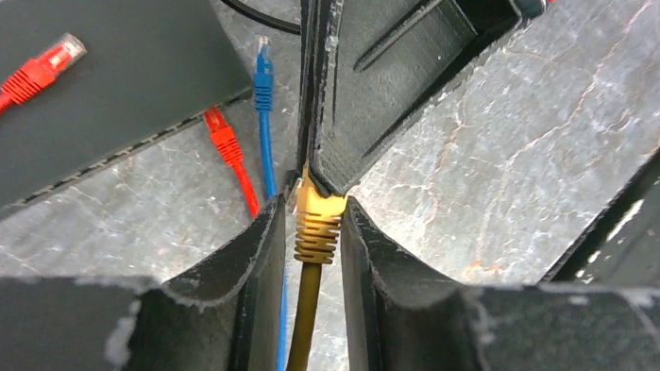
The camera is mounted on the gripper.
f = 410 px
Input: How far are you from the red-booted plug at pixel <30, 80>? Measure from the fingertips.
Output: around 16.0 cm
